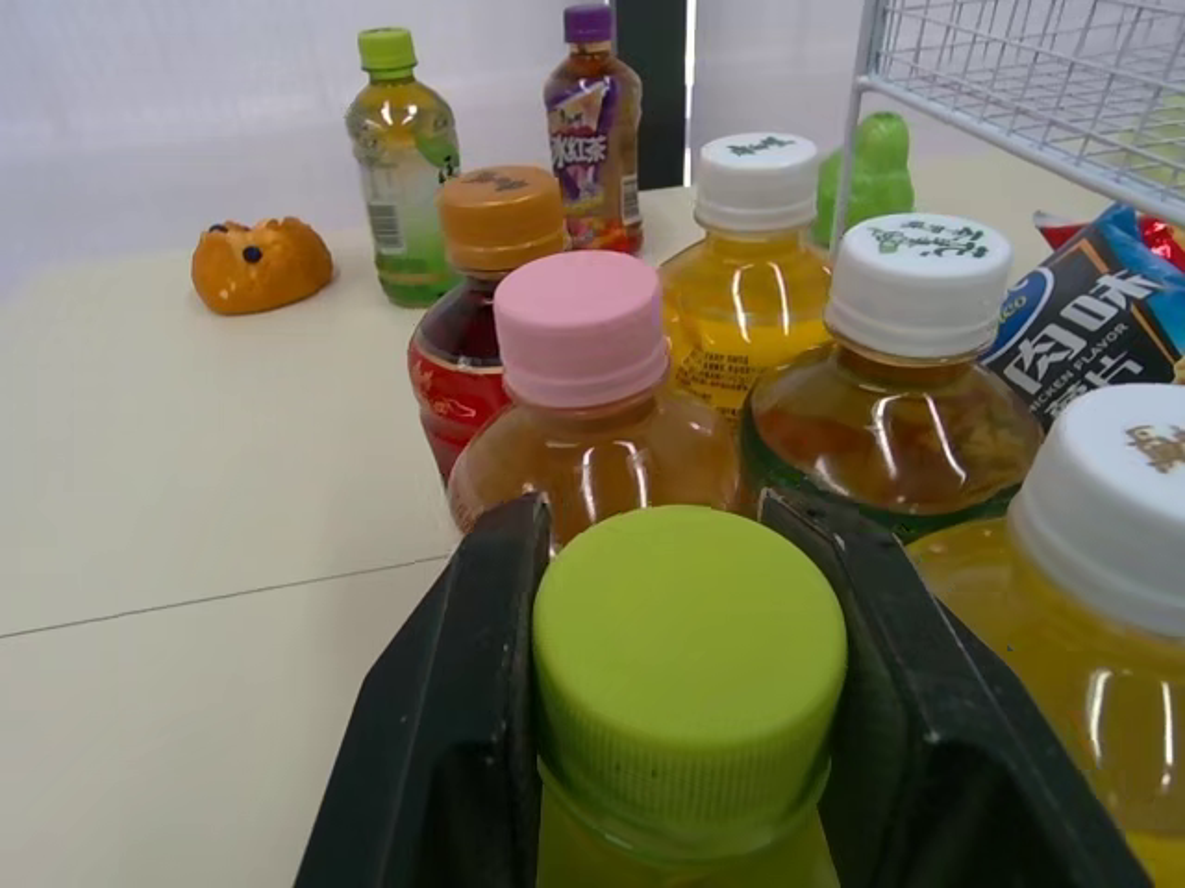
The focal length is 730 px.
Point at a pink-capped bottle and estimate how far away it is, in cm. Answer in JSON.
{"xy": [595, 433], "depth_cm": 13.4}
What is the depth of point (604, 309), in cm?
12.0
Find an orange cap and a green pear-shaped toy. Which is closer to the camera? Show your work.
Orange cap: at (500, 211), depth ≈ 16.7 cm
Green pear-shaped toy: at (882, 189), depth ≈ 47.2 cm
Comparison: 16.7 < 47.2
Closer: orange cap
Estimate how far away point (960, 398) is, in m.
0.140
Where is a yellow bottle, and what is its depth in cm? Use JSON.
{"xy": [1067, 583], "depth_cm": 8.7}
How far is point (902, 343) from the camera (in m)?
0.131
